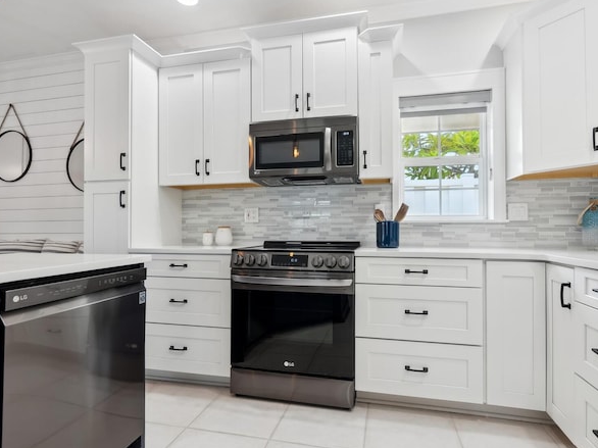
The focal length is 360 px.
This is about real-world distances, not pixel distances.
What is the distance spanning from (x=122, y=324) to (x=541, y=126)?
2.47 metres

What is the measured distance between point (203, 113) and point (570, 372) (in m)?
2.76

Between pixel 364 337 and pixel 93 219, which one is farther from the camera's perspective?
pixel 93 219

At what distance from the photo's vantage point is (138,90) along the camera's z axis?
267 cm

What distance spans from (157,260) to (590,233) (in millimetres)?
2840

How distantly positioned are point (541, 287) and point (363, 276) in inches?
37.1

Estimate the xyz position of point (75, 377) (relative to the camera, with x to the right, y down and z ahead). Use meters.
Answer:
(-0.81, 0.55, 1.30)

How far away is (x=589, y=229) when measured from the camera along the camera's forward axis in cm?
226

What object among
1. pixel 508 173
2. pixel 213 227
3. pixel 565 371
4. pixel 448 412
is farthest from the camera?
pixel 213 227

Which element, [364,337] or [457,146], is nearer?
[364,337]

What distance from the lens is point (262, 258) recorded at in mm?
2222

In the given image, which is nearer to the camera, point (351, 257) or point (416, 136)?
point (351, 257)

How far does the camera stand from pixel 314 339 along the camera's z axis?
2173mm

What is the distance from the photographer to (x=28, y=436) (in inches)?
44.3

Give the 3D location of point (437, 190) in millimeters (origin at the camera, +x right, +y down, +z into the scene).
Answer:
(1062, -259, 2748)

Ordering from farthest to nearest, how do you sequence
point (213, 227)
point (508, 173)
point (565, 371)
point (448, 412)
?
point (213, 227) → point (508, 173) → point (448, 412) → point (565, 371)

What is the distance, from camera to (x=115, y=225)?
2615 millimetres

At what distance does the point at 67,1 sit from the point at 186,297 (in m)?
2.37

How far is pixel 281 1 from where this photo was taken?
2.60 meters

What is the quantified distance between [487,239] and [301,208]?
138 cm

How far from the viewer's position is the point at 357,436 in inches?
72.9

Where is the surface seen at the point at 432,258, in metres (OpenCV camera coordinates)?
(0.77, 0.20, 2.06)

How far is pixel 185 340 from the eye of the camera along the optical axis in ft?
7.98
